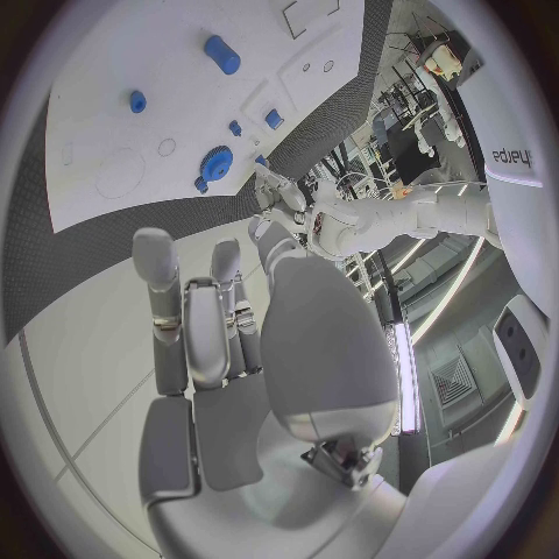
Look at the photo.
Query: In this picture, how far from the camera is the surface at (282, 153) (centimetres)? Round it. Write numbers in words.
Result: Thirty-eight centimetres
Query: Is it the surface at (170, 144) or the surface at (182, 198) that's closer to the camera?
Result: The surface at (170, 144)
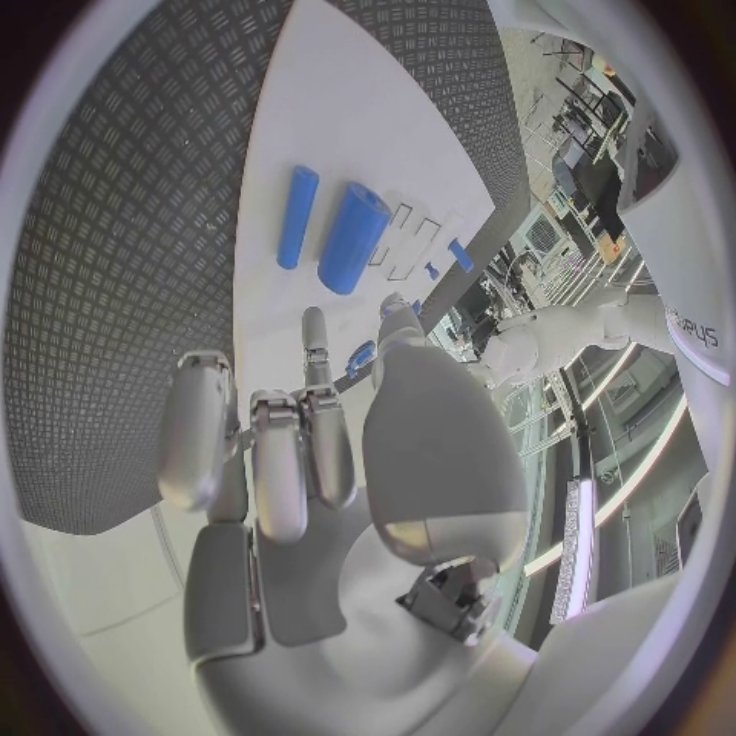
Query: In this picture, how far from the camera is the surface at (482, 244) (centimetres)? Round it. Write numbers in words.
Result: Forty centimetres
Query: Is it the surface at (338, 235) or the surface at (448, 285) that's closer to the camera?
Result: The surface at (338, 235)
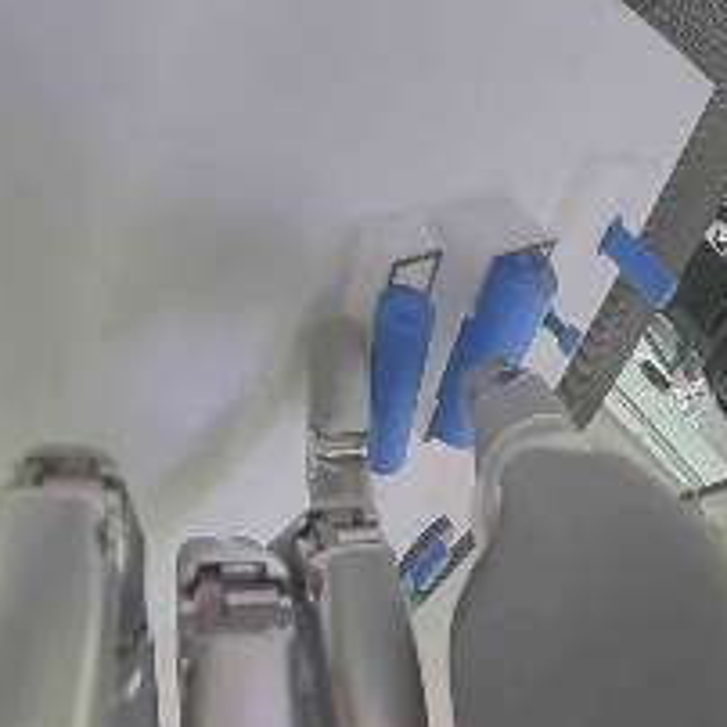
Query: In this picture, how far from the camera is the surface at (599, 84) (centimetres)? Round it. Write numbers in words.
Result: Sixteen centimetres
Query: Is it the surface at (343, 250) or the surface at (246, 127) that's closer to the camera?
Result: The surface at (246, 127)
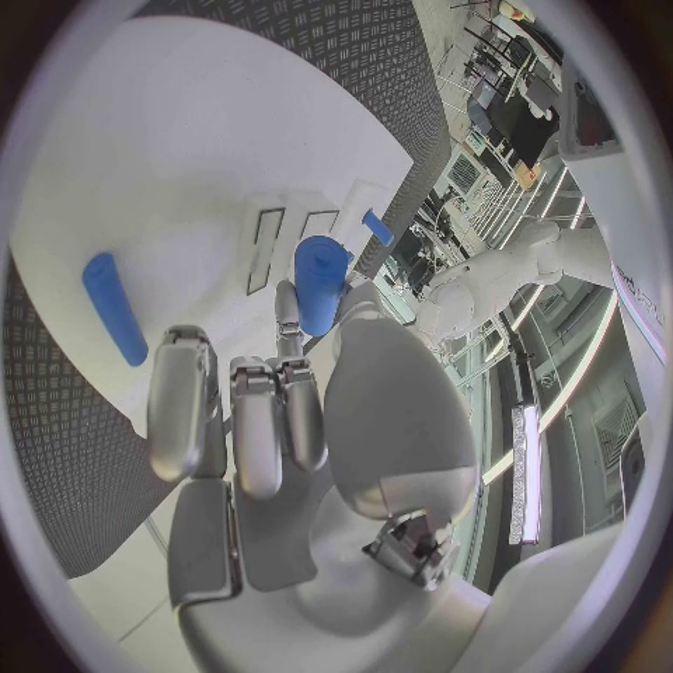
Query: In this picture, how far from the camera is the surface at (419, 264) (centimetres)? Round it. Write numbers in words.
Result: One hundred sixty-three centimetres
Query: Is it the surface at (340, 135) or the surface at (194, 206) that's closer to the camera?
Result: The surface at (194, 206)
